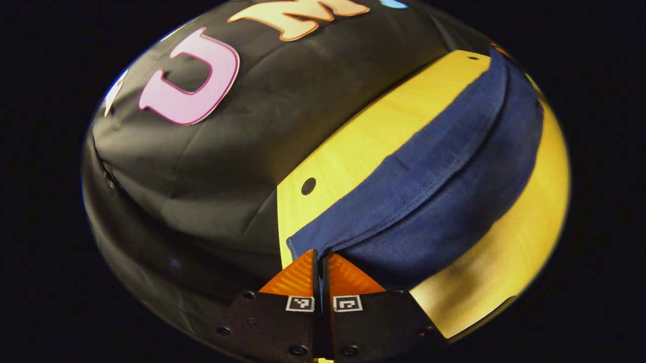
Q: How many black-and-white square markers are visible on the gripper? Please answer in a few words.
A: Two markers.
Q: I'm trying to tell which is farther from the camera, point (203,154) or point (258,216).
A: point (258,216)
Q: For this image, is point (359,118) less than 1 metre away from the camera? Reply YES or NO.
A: YES
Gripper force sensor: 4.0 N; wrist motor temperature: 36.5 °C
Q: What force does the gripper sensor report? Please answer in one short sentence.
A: The gripper force sensor reports 4.0 N.
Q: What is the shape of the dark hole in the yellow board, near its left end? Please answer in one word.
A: Round
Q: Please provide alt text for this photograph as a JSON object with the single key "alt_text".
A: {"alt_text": "Fisheye view of a gripper with orange fingertips at a folded piece of dark blue fabric on a yellow wooden board, with colourful letters on a black cloth nearby."}
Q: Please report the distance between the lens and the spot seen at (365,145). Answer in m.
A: 0.396 metres
